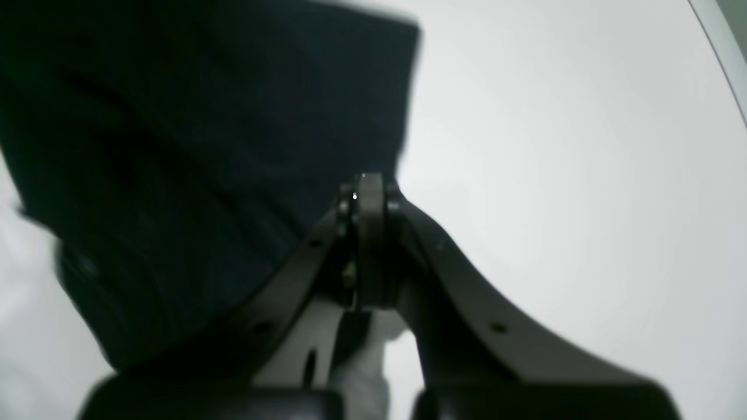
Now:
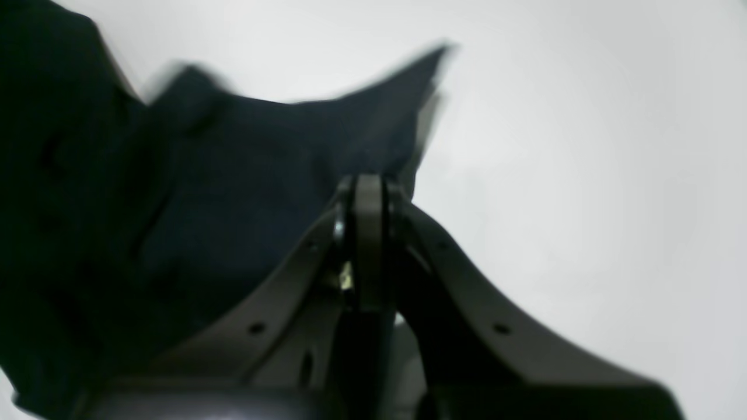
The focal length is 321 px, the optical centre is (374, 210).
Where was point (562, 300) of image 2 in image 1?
[509, 246]
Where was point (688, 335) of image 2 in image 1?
[584, 293]
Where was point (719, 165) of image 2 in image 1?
[638, 177]
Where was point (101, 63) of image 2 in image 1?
out of view
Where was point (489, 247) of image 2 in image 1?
[469, 191]
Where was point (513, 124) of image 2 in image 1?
[512, 101]
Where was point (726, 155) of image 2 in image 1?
[645, 171]
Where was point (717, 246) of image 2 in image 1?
[620, 234]
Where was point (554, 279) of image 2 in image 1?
[508, 229]
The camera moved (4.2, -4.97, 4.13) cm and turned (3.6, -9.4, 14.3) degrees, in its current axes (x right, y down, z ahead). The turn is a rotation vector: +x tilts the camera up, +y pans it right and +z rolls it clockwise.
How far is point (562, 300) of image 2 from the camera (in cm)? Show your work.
Match in image 1: (509, 246)
Lens distortion: small
Corrected for the turn = (509, 246) rotated by (-3.6, 9.4, -14.3) degrees = (585, 226)
Shift in y = 226 − 300 = -74 px
Pixels from centre = 226 − 210 = 16 px
Depth = (focal length × move down − pixels from centre × move ahead) ÷ shift = (321 × (-4.97) − 16 × 4.13) ÷ (-74) = (-1595.37 − 66.08) ÷ (-74) = -1661.45 ÷ (-74) = 22.5 cm
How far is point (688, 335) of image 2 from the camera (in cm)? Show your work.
Match in image 1: (584, 293)
Lens distortion: small
Corrected for the turn = (584, 293) rotated by (-3.6, 9.4, -14.3) degrees = (693, 257)
Shift in y = 257 − 335 = -78 px
Pixels from centre = 257 − 210 = 47 px
Depth = (focal length × move down − pixels from centre × move ahead) ÷ shift = (321 × (-4.97) − 47 × 4.13) ÷ (-78) = (-1595.37 − 194.11) ÷ (-78) = -1789.48 ÷ (-78) = 22.9 cm
